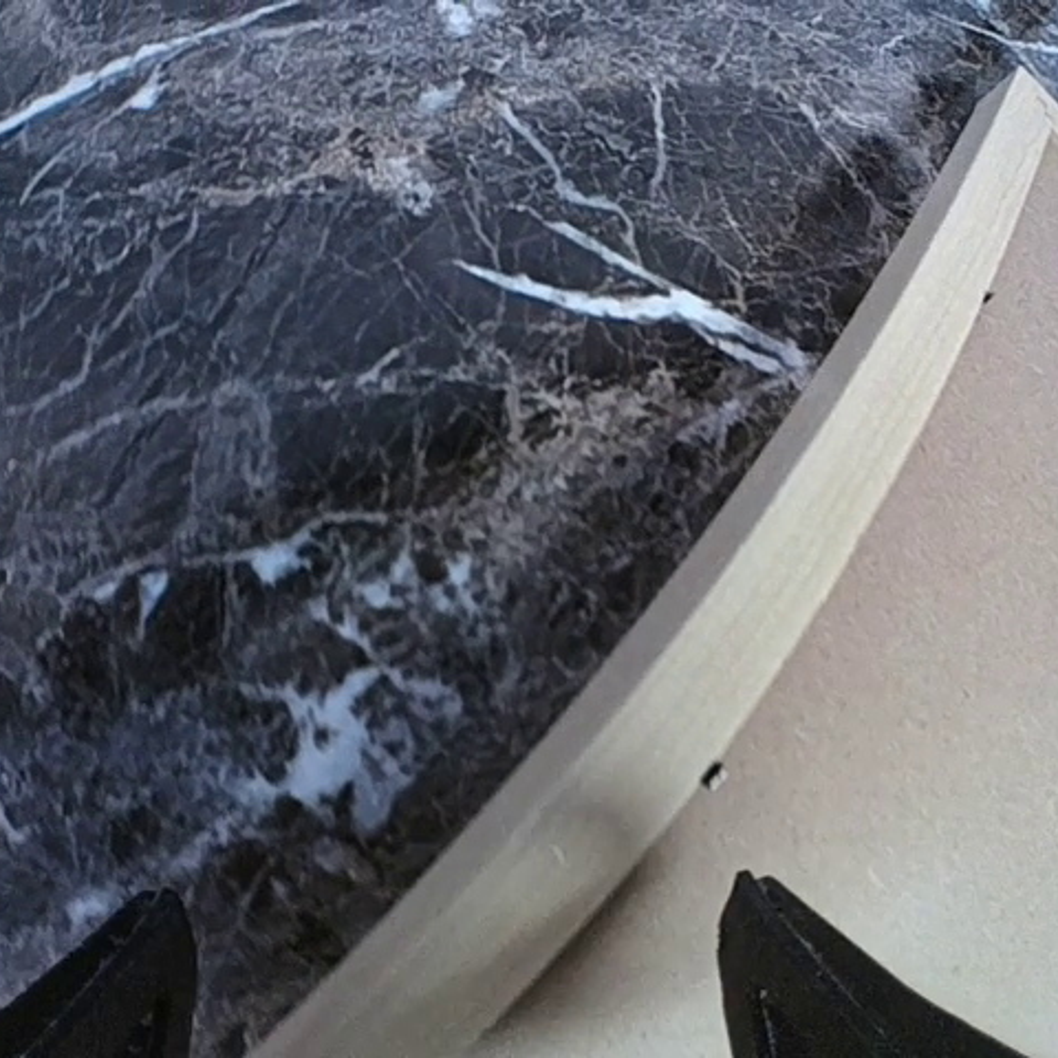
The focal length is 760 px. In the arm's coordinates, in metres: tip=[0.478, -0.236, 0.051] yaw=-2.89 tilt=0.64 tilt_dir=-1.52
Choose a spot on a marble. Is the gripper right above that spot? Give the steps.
Marble: at (263, 380)
Where the gripper would land: (451, 915)
Offset right in the picture ≈ -0.031 m
Offset up in the picture ≈ 0.089 m
Picture right, in the arm's axes = (cos(yaw), sin(yaw)) = (cos(-2.89), sin(-2.89)) = (-0.969, -0.249)
Picture up, in the arm's axes = (-sin(yaw), cos(yaw)) = (0.249, -0.969)
Move = offset right · picture right + offset up · picture up = -0.031 · (-0.969, -0.249) + 0.089 · (0.249, -0.969) = (0.052, -0.079) m
Goal = tip + move = (0.478, -0.236) + (0.052, -0.079) = (0.530, -0.315) m
Length of the move = √(0.052² + (-0.079)²) = 0.095 m
Lined up (within 0.02 m)? 0.095 ≥ 0.02, so no
